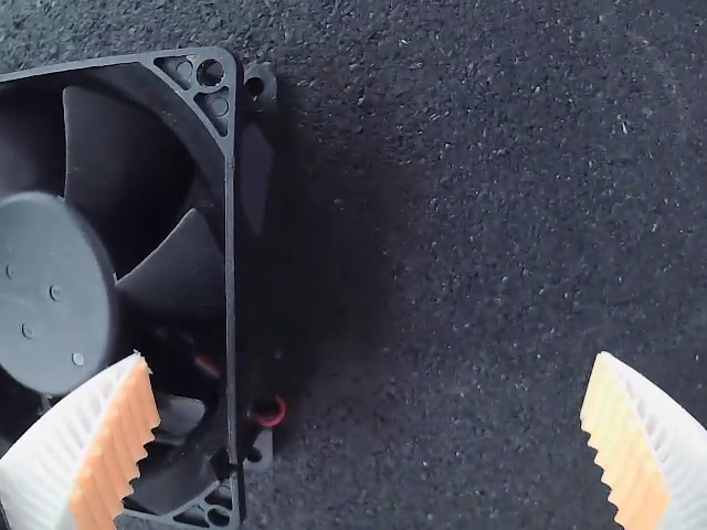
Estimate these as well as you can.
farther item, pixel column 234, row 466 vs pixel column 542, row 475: Pixel column 542, row 475.
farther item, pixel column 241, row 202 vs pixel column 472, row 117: Pixel column 472, row 117.
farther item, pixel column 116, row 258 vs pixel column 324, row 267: Pixel column 324, row 267.
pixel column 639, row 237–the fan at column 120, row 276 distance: 0.11 m.
